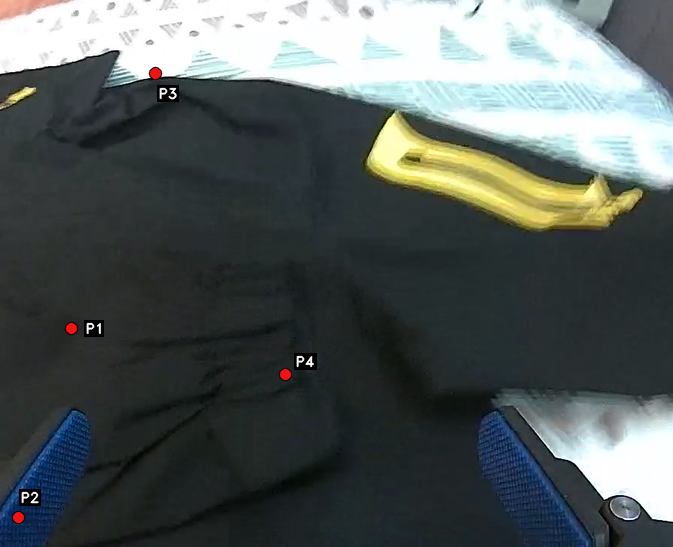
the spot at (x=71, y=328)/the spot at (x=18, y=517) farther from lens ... spot at (x=71, y=328)
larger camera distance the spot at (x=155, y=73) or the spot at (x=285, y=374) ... spot at (x=155, y=73)
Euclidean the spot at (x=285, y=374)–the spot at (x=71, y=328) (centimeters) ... 11.7
